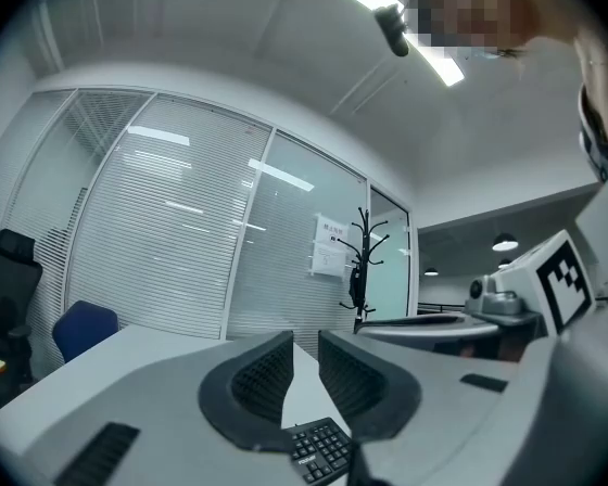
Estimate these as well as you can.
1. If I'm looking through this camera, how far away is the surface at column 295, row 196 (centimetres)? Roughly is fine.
122 cm
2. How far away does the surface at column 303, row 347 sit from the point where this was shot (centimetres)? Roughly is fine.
103 cm
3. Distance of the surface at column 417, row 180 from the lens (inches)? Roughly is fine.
84 in
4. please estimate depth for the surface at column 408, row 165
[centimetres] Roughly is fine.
225 cm
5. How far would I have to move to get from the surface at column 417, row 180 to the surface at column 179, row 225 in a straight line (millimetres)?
2934 mm
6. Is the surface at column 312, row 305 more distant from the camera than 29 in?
Yes
